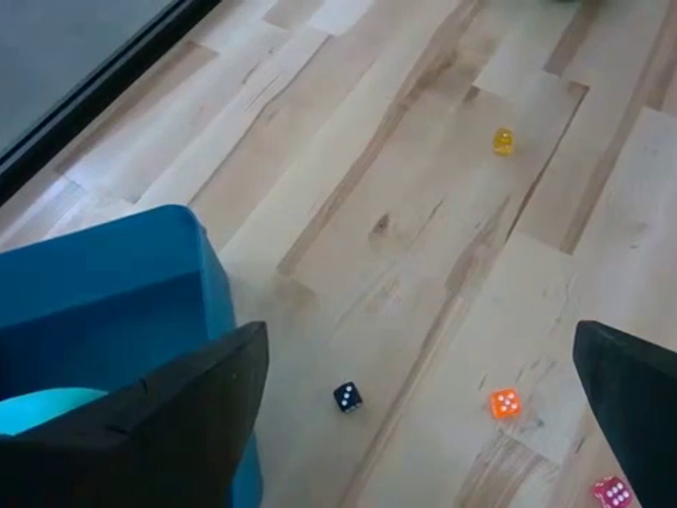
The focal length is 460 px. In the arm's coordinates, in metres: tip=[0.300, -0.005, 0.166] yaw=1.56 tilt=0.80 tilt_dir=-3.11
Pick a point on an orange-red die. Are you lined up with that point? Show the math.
Orange-red die: pixel (502, 400)
Going straight down, the gripper lands at: (416, 421)
Error right in the picture ≈ 0.051 m
Error up in the picture ≈ 0.012 m
Picture right, in the arm's axes = (cos(yaw), sin(yaw)) = (cos(1.56), sin(1.56)) = (0.011, 1.000)
Picture up, in the arm's axes = (-sin(yaw), cos(yaw)) = (-1.000, 0.011)
Move = error right · picture right + error up · picture up = 0.051 · (0.011, 1.000) + 0.012 · (-1.000, 0.011) = (-0.011, 0.051) m
Goal = tip + move = (0.300, -0.005) + (-0.011, 0.051) = (0.289, 0.046) m
Distance to move = √((-0.011)² + 0.051²) = 0.052 m
Lined up (within 0.02 m)? 0.052 ≥ 0.02, so no
